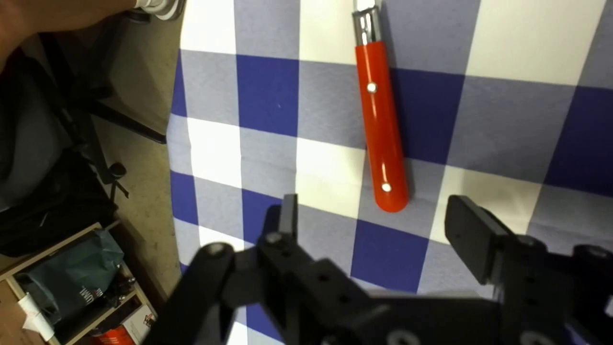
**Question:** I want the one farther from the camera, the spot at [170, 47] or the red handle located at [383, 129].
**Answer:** spot at [170, 47]

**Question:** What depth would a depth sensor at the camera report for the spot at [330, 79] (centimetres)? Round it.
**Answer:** 18

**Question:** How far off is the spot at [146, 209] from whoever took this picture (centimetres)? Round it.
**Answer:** 153

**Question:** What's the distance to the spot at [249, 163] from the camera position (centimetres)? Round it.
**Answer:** 23

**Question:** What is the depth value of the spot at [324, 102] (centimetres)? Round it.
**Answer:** 19

